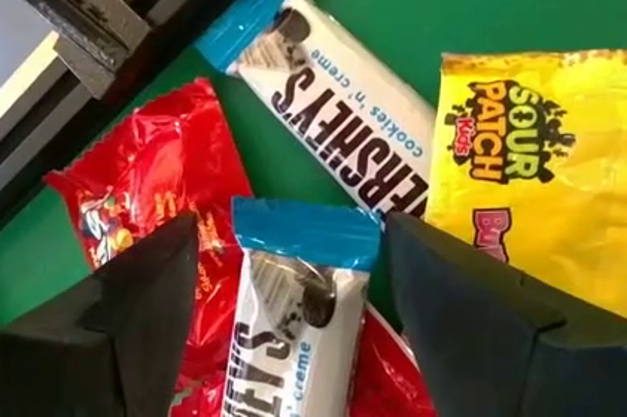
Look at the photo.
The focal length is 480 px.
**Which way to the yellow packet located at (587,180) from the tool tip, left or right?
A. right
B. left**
A. right

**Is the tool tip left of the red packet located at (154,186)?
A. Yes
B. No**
B. No

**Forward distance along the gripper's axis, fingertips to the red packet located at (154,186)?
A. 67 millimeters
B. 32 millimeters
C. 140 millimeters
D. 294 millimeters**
B. 32 millimeters

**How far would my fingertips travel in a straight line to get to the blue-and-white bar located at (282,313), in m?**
0.019 meters

